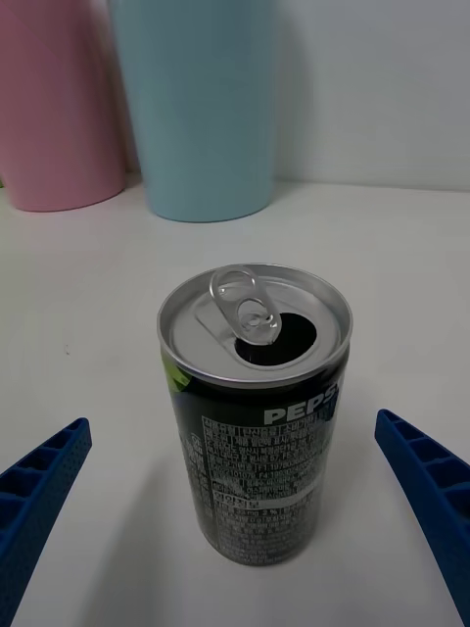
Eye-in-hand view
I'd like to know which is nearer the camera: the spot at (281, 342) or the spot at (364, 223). spot at (281, 342)
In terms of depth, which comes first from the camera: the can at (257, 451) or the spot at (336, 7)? can at (257, 451)
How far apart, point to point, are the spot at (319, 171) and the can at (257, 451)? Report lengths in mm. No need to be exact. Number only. 460
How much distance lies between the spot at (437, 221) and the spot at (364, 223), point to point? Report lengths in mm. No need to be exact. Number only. 72
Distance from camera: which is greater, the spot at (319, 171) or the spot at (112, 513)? spot at (319, 171)
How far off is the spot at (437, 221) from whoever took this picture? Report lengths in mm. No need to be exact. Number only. 383
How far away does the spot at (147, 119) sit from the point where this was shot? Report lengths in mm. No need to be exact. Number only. 362
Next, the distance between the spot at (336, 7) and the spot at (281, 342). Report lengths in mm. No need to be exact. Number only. 443
